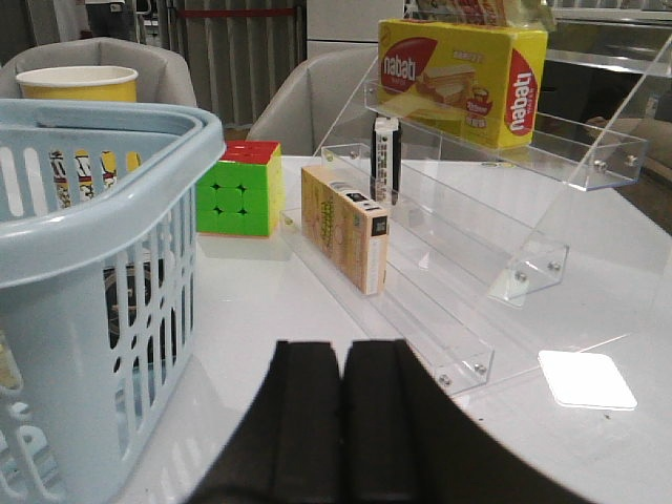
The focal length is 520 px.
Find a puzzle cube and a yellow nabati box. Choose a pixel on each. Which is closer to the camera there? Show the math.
Puzzle cube: pixel (238, 190), depth ≈ 58.5 cm
Yellow nabati box: pixel (461, 74), depth ≈ 45.5 cm
Compare the depths: 45.5 < 58.5
Closer: yellow nabati box
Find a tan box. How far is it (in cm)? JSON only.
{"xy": [344, 225], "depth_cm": 51.2}
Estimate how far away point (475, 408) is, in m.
0.367
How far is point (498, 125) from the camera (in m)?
0.429
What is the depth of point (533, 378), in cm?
39.9
